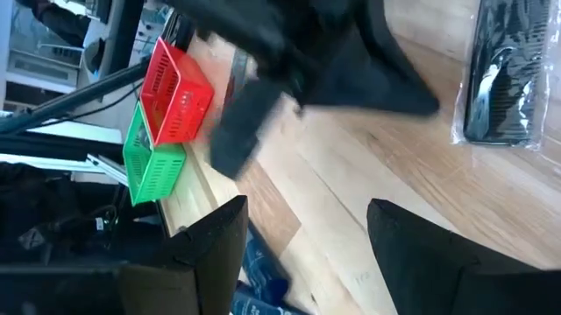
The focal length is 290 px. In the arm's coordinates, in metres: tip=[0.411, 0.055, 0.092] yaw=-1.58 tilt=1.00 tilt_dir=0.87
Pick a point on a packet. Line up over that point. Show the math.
Packet: at (500, 78)
Going straight down, the gripper lands at: (426, 211)
Error right in the image: about 0.046 m
Error up in the image: about 0.069 m
Image right, in the arm's axes = (cos(yaw), sin(yaw)) = (cos(-1.58), sin(-1.58)) = (-0.009, -1.000)
Image up, in the arm's axes = (-sin(yaw), cos(yaw)) = (1.000, -0.009)
Move = error right * image right + error up * image up = 0.046 * (-0.009, -1.000) + 0.069 * (1.000, -0.009) = (0.069, -0.047) m
Target = tip + move = (0.411, 0.055) + (0.069, -0.047) = (0.480, 0.008) m
Length of the move = sqrt(0.069^2 + (-0.047)^2) = 0.083 m
Already lined up (within 0.02 m)? 0.083 >= 0.02, so no
